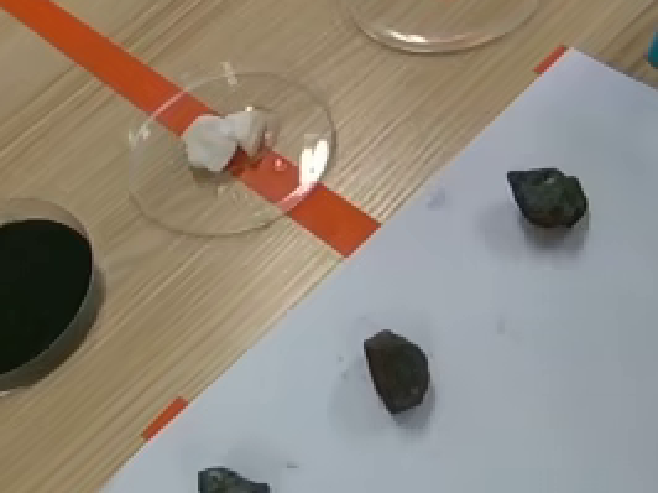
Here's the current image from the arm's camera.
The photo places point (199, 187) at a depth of 405 millimetres.
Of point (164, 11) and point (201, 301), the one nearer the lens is point (201, 301).
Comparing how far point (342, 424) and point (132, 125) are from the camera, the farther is point (132, 125).
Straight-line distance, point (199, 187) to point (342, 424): 126 millimetres.
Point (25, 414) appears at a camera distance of 354 millimetres.
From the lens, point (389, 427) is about 330 millimetres away.
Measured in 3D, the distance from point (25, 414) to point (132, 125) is 144 millimetres.
